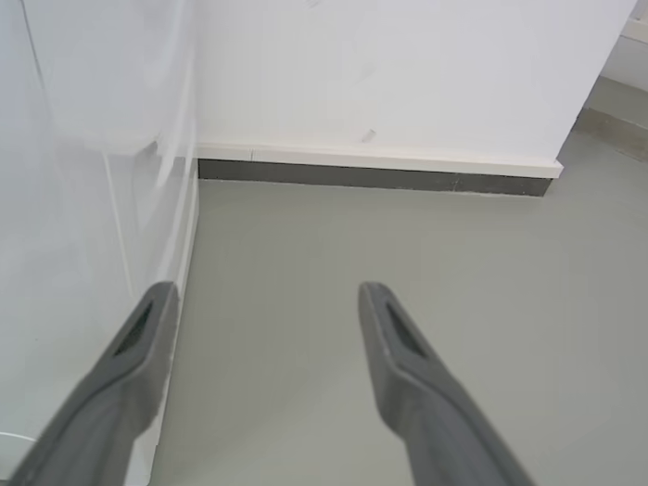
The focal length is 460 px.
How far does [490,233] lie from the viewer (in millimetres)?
884

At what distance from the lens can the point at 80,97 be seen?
0.655ft

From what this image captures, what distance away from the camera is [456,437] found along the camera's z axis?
0.074 meters

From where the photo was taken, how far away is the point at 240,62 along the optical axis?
769 mm

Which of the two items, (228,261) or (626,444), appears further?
(228,261)

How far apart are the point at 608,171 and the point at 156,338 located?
4.098 ft

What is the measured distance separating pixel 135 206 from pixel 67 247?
109mm

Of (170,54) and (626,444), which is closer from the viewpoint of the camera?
(170,54)

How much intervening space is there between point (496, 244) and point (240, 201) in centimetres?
46.5

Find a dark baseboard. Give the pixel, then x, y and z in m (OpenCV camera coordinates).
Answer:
[374, 176], at (0.096, -0.129, 0.928)

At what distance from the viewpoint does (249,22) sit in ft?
2.402

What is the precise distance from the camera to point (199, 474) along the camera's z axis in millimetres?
466

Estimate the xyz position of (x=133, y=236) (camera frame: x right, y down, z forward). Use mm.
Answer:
(-135, -6, 312)

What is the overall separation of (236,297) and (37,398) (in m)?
0.383

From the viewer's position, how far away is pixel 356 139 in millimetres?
879

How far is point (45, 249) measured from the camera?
0.692 ft

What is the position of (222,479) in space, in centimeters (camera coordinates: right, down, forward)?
(-10.8, 25.2, 46.6)

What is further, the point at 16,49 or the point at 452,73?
the point at 452,73
